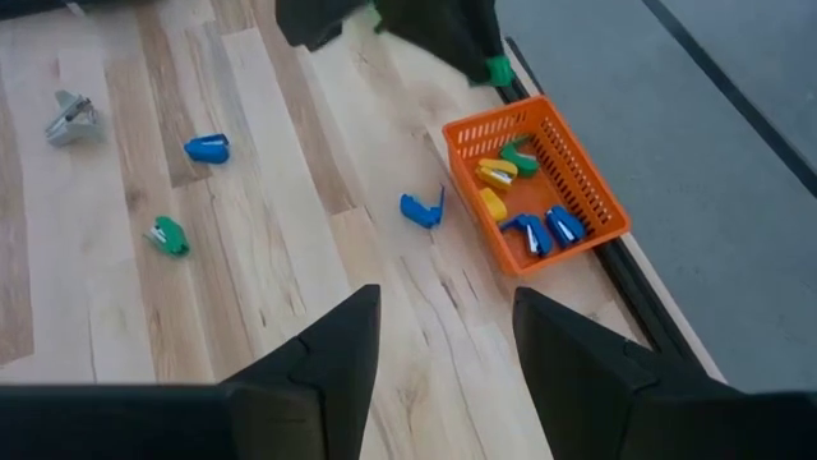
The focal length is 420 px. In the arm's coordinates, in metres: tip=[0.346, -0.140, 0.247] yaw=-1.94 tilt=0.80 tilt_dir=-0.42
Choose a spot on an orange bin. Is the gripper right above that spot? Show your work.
Orange bin: pixel (566, 184)
Spot straight below the gripper: (406, 385)
Gap right in the image ~ 0.154 m
Gap up in the image ~ 0.182 m
Image right, in the arm's axes = (cos(yaw), sin(yaw)) = (cos(-1.94), sin(-1.94)) = (-0.361, -0.933)
Image up, in the arm's axes = (-sin(yaw), cos(yaw)) = (0.933, -0.361)
Move = gap right * image right + gap up * image up = 0.154 * (-0.361, -0.933) + 0.182 * (0.933, -0.361) = (0.114, -0.209) m
Target = tip + move = (0.346, -0.140) + (0.114, -0.209) = (0.460, -0.349) m
Length of the move = sqrt(0.114**2 + (-0.209)**2) = 0.238 m
Lined up (within 0.02 m)? 0.238 >= 0.02, so no
